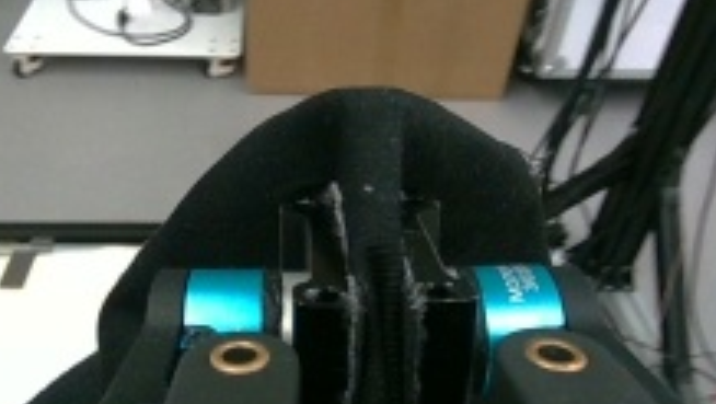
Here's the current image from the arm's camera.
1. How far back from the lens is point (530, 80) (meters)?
2.172 m.
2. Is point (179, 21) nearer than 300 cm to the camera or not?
Yes.
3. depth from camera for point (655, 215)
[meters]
1.395 m.
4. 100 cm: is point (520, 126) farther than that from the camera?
Yes.
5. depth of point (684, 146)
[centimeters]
131.9 cm.
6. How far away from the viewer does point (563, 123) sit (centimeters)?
125.8 cm.
